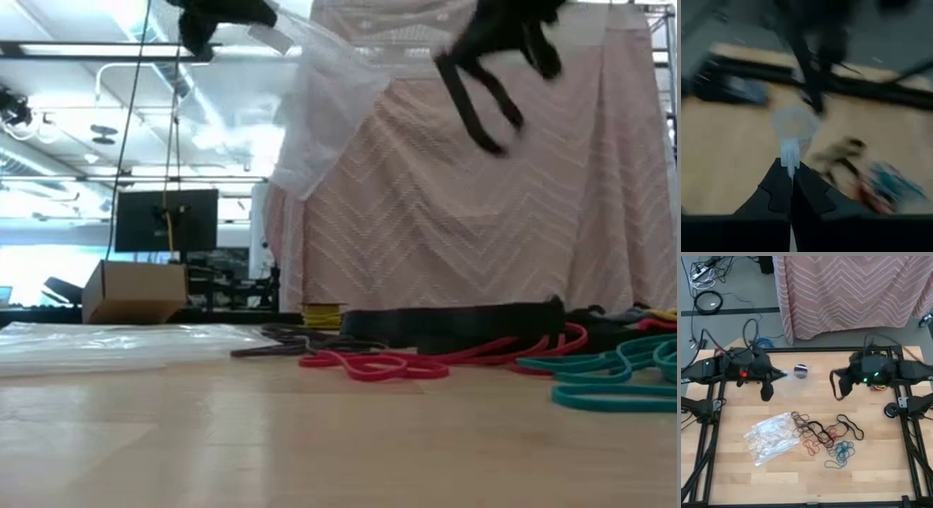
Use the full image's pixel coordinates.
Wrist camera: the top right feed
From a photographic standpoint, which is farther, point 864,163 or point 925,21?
point 925,21

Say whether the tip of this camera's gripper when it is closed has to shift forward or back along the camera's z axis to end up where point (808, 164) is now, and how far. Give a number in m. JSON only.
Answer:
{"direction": "forward", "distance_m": 0.383}

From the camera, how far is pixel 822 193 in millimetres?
71

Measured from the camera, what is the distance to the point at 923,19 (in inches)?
139.06

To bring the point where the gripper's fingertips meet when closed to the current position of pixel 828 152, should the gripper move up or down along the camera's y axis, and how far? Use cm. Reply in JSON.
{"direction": "down", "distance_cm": 3.9}

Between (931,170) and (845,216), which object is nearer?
(845,216)

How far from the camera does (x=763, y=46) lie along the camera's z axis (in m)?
2.402

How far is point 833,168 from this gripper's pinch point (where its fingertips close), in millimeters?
398

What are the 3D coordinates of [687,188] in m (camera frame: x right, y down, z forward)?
(-0.226, 0.120, 0.398)

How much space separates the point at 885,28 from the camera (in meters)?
3.129

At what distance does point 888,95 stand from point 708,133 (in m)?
0.510

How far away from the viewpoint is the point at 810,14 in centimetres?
26.0

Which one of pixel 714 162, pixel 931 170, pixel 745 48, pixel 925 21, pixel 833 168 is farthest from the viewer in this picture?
pixel 925 21

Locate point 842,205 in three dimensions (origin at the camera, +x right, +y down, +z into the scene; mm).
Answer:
(9, 22, 65)

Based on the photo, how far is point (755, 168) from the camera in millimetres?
459

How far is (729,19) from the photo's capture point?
2733 mm

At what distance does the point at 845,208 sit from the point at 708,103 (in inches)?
22.80

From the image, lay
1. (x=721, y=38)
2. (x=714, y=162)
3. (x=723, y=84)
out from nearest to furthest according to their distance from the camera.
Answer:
1. (x=714, y=162)
2. (x=723, y=84)
3. (x=721, y=38)

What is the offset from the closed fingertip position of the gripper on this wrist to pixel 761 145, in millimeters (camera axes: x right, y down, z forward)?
(-96, 24, 396)

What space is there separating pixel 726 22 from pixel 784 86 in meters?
2.508

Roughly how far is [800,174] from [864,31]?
320.1 cm

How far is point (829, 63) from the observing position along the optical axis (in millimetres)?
627

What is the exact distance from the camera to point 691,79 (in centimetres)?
60.2

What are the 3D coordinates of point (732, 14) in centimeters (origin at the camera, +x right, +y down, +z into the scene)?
(-97.8, -147.1, 286.0)

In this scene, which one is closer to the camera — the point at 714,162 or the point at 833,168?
the point at 714,162

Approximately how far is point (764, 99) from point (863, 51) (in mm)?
2244

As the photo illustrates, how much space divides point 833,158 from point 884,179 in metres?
0.110
